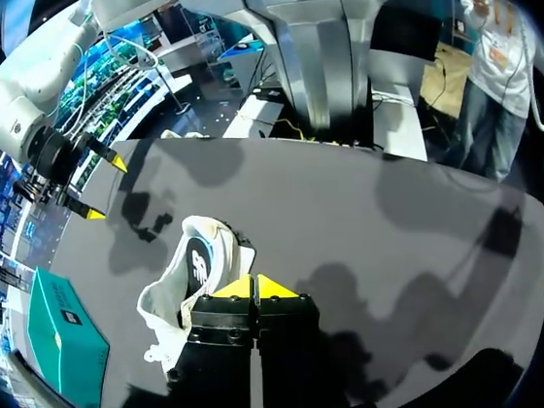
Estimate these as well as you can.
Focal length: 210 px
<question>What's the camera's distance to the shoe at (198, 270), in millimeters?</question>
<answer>270 millimeters</answer>
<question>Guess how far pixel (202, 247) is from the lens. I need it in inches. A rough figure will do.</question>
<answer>10 inches</answer>
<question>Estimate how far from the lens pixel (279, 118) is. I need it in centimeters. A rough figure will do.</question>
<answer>83 centimeters</answer>
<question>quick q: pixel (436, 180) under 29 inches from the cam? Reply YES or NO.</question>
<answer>YES</answer>
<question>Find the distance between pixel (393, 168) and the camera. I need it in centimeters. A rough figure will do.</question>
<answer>34 centimeters</answer>
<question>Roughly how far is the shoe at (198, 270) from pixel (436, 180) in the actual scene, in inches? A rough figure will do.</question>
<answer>18 inches</answer>
